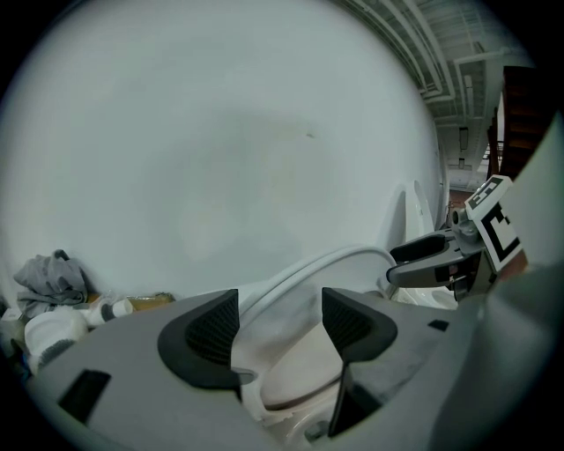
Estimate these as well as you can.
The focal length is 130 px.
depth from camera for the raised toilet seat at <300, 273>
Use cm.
11.0 cm
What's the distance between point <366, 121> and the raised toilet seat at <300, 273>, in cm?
63.6 cm
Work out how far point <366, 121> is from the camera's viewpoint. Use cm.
40.4 cm
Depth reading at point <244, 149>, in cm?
26.9 cm
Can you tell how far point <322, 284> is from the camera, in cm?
11.5 cm
